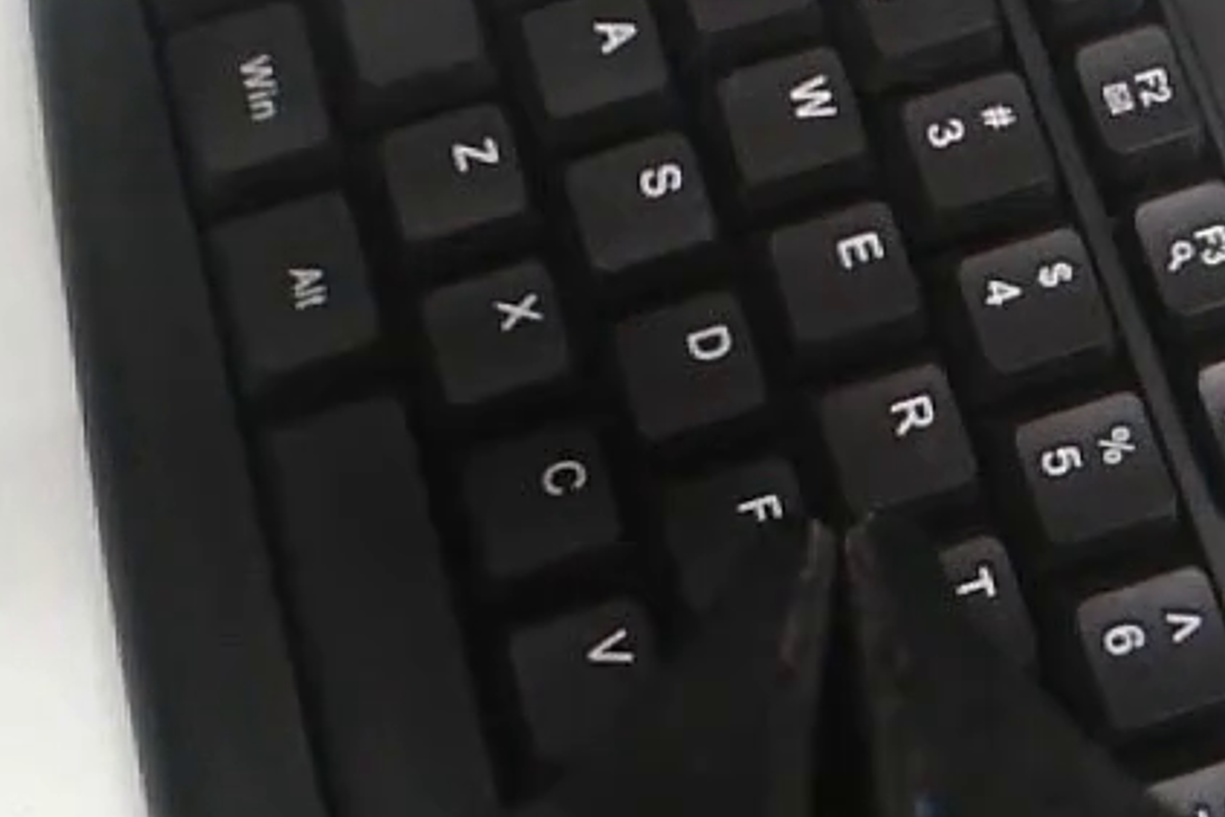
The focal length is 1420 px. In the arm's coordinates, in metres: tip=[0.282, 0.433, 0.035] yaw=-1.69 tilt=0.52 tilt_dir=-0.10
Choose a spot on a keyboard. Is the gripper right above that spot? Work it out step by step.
Keyboard: at (638, 123)
Going straight down, the gripper lands at: (830, 668)
Offset right in the image ≈ -0.023 m
Offset up in the image ≈ 0.060 m
Image right, in the arm's axes = (cos(yaw), sin(yaw)) = (cos(-1.69), sin(-1.69)) = (-0.119, -0.993)
Image up, in the arm's axes = (-sin(yaw), cos(yaw)) = (0.993, -0.119)
Move = offset right · image right + offset up · image up = -0.023 · (-0.119, -0.993) + 0.060 · (0.993, -0.119) = (0.062, 0.016) m
Goal = tip + move = (0.282, 0.433) + (0.062, 0.016) = (0.344, 0.449) m
Length of the move = √(0.062² + 0.016²) = 0.064 m
Lined up (within 0.02 m)? 0.064 ≥ 0.02, so no
